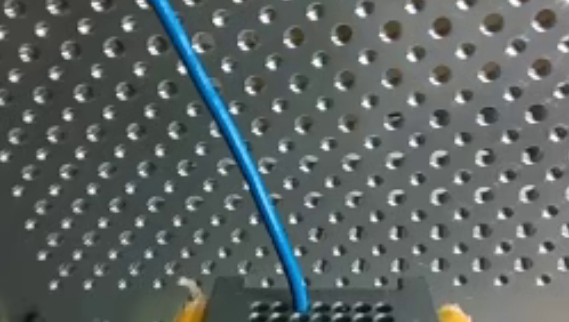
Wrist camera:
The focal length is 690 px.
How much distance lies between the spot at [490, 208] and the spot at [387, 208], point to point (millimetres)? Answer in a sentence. A straight line from the spot at [490, 208] to the spot at [387, 208] would be 48 mm long.
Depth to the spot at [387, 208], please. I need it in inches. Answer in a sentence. From the lens, the spot at [387, 208] is about 12.9 in away.
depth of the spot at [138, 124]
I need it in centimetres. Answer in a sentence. The distance between the lens and the spot at [138, 124] is 33.1 cm.
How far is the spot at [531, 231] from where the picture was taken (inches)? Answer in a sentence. Relative to the camera, the spot at [531, 231] sits at a depth of 12.7 in.
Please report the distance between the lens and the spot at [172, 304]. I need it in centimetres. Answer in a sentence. The spot at [172, 304] lies at roughly 37.9 cm from the camera.
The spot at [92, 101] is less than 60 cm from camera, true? yes
